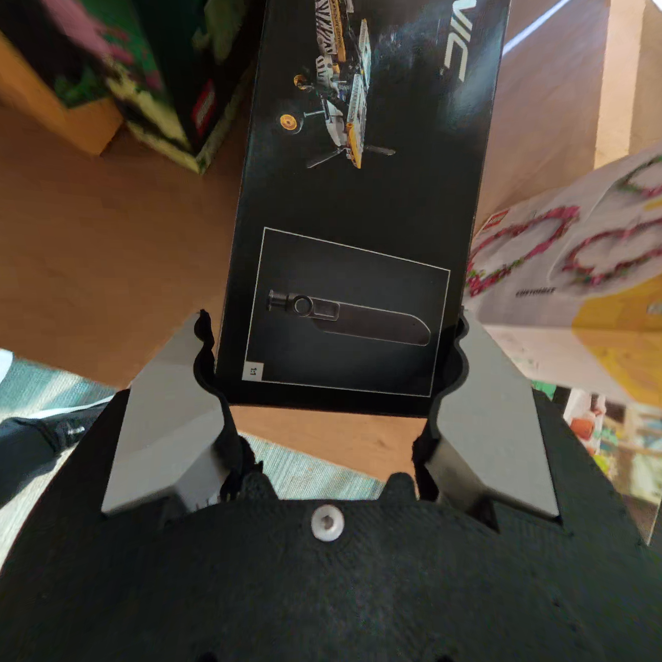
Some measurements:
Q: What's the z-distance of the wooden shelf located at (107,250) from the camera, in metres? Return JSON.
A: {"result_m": 0.199}
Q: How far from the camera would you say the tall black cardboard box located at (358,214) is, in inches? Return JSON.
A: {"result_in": 4.1}
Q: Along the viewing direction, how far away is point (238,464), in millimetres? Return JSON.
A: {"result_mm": 78}
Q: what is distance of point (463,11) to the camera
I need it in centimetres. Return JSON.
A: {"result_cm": 11.2}
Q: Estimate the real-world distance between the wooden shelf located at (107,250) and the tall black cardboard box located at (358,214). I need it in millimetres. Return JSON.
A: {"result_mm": 195}
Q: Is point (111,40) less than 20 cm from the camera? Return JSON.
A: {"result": true}
